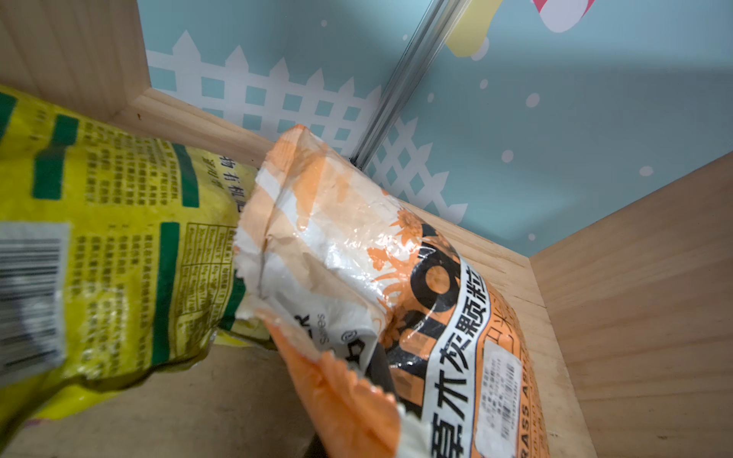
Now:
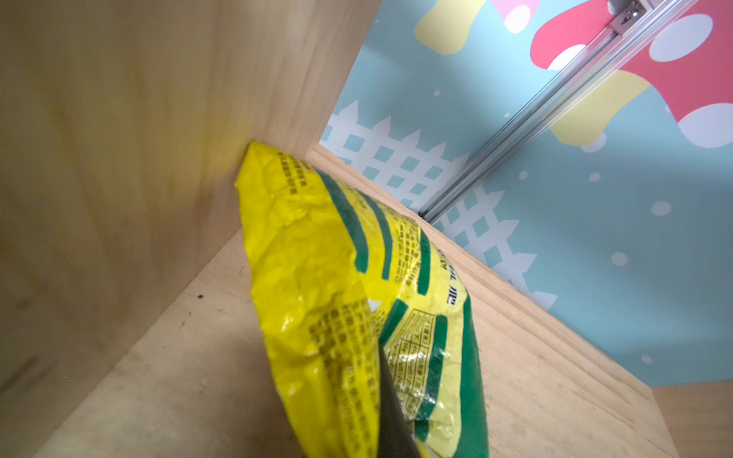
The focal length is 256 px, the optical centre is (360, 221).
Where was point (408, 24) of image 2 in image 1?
out of view
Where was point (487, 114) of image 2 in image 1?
[384, 39]
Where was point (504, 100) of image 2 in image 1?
[397, 20]
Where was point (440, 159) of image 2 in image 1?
[354, 98]
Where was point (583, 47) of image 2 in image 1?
out of view
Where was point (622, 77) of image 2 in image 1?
out of view
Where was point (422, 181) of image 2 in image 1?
[343, 124]
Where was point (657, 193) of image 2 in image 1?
[529, 86]
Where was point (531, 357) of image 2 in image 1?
hidden
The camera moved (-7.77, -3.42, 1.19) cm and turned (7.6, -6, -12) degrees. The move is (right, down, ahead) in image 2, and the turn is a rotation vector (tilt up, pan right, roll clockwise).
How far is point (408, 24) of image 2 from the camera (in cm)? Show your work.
Same point in image 1: out of view, so can't triangulate
Estimated depth ≈ 31.8 cm
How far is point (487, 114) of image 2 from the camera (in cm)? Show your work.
Same point in image 1: (384, 39)
Lens distortion: small, but non-square pixels can throw off triangulation
Estimated depth ≈ 43.0 cm
